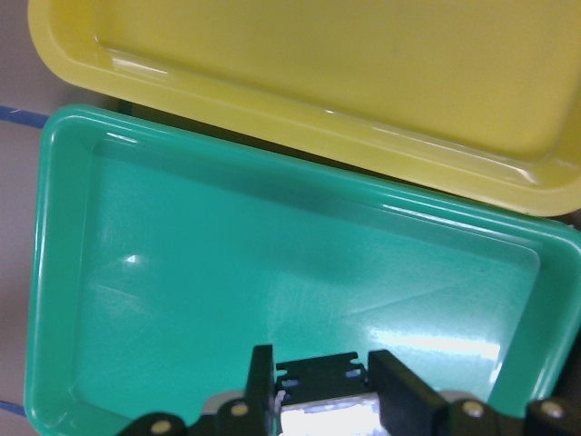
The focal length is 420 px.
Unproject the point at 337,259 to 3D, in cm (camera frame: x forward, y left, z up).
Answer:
(27.0, -2.9, -2.6)

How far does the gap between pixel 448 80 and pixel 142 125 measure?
0.177m

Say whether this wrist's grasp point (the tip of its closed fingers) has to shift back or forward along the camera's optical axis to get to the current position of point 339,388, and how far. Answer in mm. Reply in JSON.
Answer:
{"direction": "back", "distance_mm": 22}

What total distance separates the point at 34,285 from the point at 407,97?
0.265 m

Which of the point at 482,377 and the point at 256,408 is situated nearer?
the point at 256,408

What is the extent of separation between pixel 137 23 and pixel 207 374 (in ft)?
0.786

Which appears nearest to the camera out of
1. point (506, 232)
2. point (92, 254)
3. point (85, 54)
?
point (506, 232)

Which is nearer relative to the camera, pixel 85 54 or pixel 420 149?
pixel 420 149

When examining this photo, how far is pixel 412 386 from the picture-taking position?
5.10 inches

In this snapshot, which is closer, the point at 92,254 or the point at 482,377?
the point at 482,377

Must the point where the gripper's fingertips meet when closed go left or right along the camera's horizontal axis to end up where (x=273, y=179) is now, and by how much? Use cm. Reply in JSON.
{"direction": "left", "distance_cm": 2.3}

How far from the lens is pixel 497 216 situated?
8.80 inches

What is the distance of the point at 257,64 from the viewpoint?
0.827 ft

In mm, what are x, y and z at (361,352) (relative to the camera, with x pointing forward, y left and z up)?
(280, -46, -89)

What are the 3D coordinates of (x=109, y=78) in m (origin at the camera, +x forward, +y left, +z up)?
(0.239, 0.104, 0.079)

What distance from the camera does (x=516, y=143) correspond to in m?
0.238

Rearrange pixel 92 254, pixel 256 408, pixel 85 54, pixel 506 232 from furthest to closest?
pixel 92 254, pixel 85 54, pixel 506 232, pixel 256 408

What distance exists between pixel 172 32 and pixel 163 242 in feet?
0.439

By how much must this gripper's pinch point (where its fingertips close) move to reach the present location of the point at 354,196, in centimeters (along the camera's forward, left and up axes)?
(8.4, -2.4, 7.0)

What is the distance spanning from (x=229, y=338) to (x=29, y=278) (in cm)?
15.8

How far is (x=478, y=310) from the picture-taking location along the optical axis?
261 mm

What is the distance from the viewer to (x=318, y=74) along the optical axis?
0.813ft

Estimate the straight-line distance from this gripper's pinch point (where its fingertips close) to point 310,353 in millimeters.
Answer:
131

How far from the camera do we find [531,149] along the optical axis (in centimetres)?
23.7

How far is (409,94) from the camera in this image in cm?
24.2

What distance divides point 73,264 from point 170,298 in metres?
0.072

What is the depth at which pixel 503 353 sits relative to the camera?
265 mm
